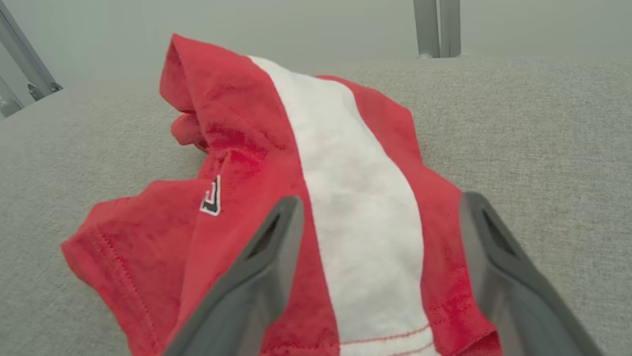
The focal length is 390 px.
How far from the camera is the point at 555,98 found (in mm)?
252

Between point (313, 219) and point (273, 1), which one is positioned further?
point (273, 1)

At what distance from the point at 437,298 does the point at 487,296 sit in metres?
0.054

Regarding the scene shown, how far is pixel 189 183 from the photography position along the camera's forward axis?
170 millimetres

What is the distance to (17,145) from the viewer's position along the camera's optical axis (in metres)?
0.426

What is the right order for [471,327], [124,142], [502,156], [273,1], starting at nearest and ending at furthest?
[471,327] → [502,156] → [124,142] → [273,1]

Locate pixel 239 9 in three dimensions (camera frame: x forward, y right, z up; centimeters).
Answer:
(76.9, -14.4, 32.2)

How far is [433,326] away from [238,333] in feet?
0.263

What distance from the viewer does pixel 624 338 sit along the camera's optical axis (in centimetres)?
12.8

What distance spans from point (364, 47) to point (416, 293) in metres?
0.653

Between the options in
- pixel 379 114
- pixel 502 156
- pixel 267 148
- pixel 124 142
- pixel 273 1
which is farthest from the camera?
pixel 273 1

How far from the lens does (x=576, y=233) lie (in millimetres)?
165

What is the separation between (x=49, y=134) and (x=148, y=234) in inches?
12.76

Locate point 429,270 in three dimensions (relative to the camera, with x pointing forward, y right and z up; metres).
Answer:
(0.133, 0.040, -0.032)

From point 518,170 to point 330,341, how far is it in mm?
143

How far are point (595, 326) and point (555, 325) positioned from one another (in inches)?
3.88

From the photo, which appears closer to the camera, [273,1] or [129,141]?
[129,141]

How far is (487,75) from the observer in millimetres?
309

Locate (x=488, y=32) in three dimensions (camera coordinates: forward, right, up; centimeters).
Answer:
(59.9, 27.9, 23.6)

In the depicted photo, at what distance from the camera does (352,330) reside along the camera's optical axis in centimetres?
12.4

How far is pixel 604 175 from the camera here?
18.6 centimetres

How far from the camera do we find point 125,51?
3.121 feet

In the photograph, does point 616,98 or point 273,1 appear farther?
point 273,1
